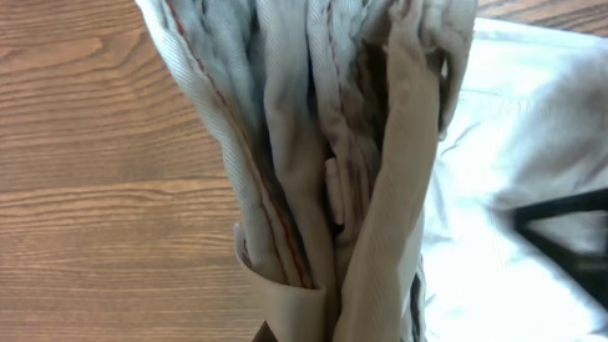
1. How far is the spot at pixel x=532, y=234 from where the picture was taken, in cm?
Maybe 24.5 cm.
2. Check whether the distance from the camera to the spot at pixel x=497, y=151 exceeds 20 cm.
Yes.
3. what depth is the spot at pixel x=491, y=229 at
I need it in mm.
Depth: 277 mm.
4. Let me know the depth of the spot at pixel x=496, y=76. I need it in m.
That's 0.275 m.
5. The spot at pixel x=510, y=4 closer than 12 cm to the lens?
No.
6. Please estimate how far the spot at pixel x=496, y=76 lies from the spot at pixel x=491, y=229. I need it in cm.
The distance is about 10.7 cm.
